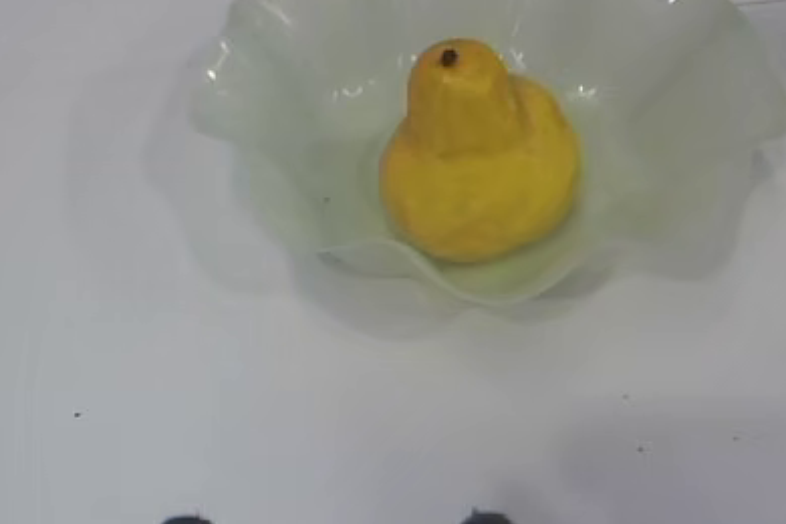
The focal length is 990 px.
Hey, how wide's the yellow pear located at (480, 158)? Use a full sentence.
The real-world width of the yellow pear located at (480, 158) is close to 7 cm.
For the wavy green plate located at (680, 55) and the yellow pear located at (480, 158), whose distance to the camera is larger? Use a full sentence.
Between the wavy green plate located at (680, 55) and the yellow pear located at (480, 158), the object deeper in the scene is the wavy green plate.
